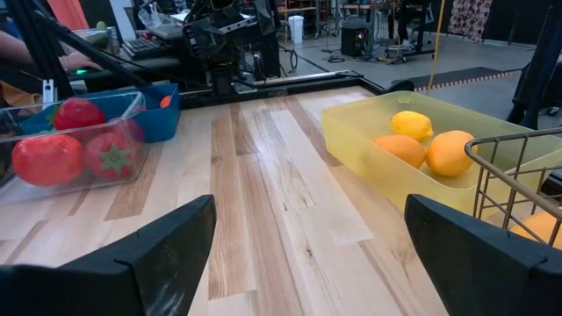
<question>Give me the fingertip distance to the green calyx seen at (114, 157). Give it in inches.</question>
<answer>Estimated at 15.6 inches.</answer>
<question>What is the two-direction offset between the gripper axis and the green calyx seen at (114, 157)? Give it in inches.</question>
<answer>Shift 10.2 inches left and 3.3 inches down.</answer>
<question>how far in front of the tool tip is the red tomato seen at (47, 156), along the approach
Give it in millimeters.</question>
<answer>Close to 264 millimeters.</answer>
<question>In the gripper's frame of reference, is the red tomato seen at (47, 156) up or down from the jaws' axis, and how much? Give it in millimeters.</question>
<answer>Move 74 millimeters down.</answer>
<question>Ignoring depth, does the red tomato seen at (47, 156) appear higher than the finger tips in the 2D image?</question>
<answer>Yes.</answer>
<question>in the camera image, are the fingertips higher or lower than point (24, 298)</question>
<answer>The fingertips are higher in the camera image.</answer>
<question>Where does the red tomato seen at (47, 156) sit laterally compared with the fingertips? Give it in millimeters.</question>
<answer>Just about 335 millimeters left.</answer>
